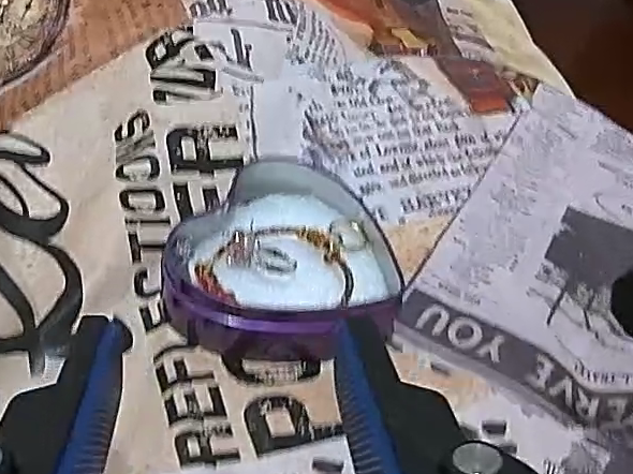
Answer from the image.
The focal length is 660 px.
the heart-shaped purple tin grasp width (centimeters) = 10
